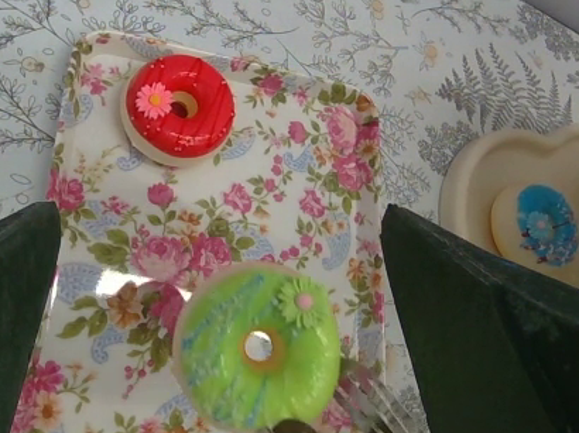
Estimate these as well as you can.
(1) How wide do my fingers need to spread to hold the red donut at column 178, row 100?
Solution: Best guess: 6.6 cm.
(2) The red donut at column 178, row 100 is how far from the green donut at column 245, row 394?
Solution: ~17.6 cm
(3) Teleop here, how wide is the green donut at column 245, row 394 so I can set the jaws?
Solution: Best guess: 6.2 cm.
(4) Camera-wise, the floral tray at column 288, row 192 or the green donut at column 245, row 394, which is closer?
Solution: Looks like the green donut.
